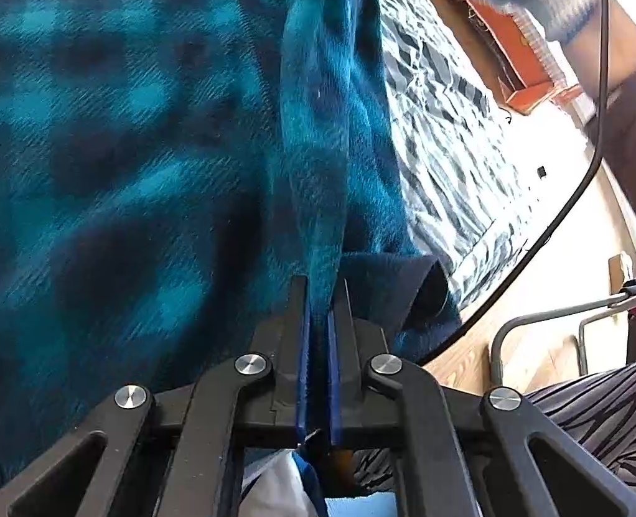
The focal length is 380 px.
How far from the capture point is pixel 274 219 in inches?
6.42

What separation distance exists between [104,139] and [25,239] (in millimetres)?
55

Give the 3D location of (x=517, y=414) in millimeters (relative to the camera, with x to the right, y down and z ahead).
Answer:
(41, 34, 67)

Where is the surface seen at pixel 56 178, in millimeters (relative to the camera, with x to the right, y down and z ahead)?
(-103, -28, 123)

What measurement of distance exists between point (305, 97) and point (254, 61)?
0.188 feet

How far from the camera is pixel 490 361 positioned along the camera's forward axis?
108.1 cm

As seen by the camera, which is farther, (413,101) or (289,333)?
(413,101)

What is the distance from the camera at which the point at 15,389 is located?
0.317 ft

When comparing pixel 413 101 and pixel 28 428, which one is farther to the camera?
pixel 413 101

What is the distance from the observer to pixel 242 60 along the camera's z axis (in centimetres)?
18.0

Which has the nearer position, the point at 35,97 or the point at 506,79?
the point at 35,97

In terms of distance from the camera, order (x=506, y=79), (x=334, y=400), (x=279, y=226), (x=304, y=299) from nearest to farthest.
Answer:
1. (x=334, y=400)
2. (x=304, y=299)
3. (x=279, y=226)
4. (x=506, y=79)

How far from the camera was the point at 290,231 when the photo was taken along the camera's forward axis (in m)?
0.161

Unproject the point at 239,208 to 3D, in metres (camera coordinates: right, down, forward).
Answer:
(-0.033, -0.021, 0.156)

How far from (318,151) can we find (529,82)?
72.25 inches

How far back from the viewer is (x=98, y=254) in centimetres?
12.3

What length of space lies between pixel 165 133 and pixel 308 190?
0.071 m

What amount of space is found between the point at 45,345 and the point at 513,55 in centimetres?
194.8

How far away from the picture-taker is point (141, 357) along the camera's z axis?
12.3 centimetres

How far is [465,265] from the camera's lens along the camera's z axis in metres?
0.271

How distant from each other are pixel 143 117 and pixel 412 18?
35.2cm

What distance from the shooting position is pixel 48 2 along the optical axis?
12.9 centimetres

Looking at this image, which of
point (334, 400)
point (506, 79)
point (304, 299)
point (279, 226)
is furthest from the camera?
point (506, 79)
